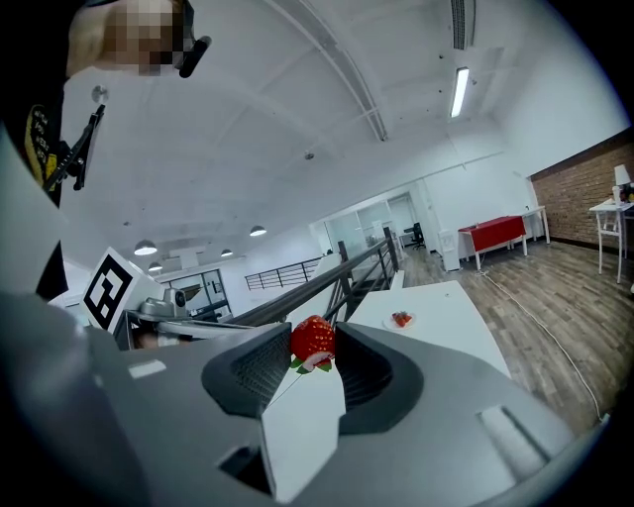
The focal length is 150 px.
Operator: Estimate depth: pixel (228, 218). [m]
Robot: Its depth is about 4.661 m.
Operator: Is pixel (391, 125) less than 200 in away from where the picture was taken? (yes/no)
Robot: yes
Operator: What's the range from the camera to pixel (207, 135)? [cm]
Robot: 176.0 cm or so.
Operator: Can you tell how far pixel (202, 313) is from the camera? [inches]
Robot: 203.7 in or so.
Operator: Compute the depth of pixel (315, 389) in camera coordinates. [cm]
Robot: The depth is 33.8 cm.
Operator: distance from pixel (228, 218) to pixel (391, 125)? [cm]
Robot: Somewhere around 534.8 cm.
